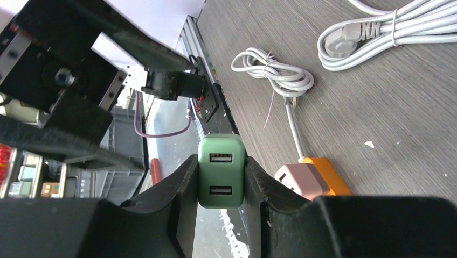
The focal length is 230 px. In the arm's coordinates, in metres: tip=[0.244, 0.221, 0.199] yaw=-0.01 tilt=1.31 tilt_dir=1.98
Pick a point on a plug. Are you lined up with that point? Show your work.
Plug: pixel (221, 147)
Spot straight below the gripper: (368, 167)
Gap right in the picture ≈ 0.021 m, after correcting for the viewing angle (in raw pixels, the point is left of the landing spot)
Gap up in the picture ≈ 0.004 m
Picture right, in the arm's axes = (cos(yaw), sin(yaw)) = (cos(-0.01), sin(-0.01)) = (1.000, -0.010)
Picture up, in the arm's axes = (-sin(yaw), cos(yaw)) = (0.010, 1.000)
Move = gap right × picture right + gap up × picture up = 0.021 × (1.000, -0.010) + 0.004 × (0.010, 1.000) = (0.021, 0.004) m
Goal = tip + move = (0.244, 0.221) + (0.021, 0.004) = (0.265, 0.225) m
Distance to move = √(0.021² + 0.004²) = 0.021 m
Lined up (within 0.02 m)? 0.021 ≥ 0.02, so no
